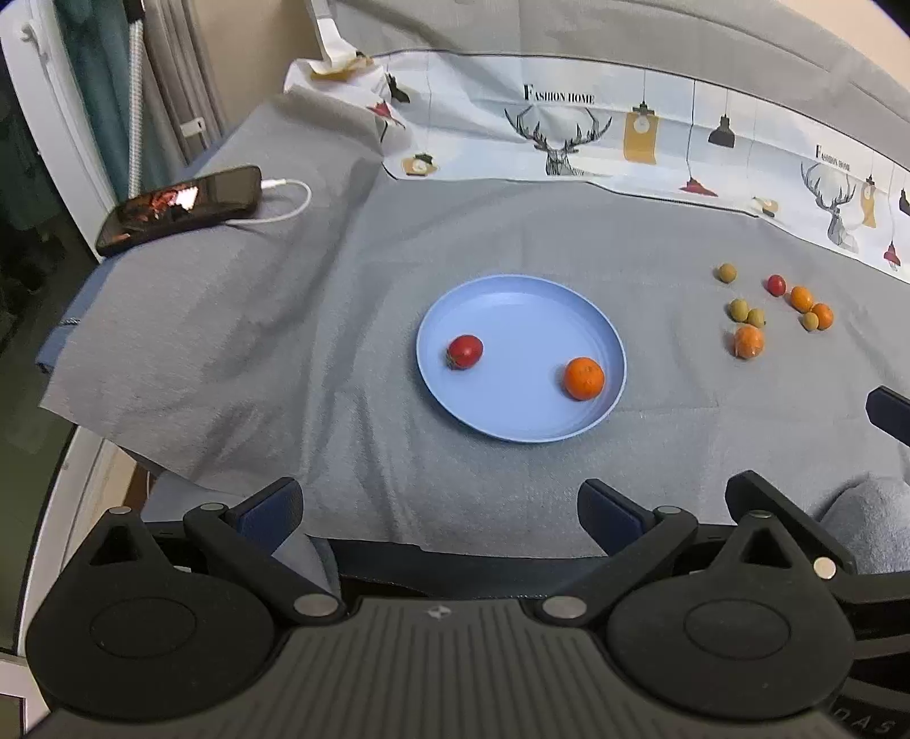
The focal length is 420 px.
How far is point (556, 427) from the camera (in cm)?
35.7
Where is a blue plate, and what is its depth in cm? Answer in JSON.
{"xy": [521, 310], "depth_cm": 43.2}
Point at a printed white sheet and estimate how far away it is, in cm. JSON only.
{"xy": [626, 137], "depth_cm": 61.0}
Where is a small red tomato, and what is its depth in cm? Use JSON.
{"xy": [775, 285], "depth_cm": 45.4}
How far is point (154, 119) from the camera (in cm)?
58.6
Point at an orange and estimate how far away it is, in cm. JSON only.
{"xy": [584, 378], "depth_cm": 35.9}
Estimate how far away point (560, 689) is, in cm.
4.2
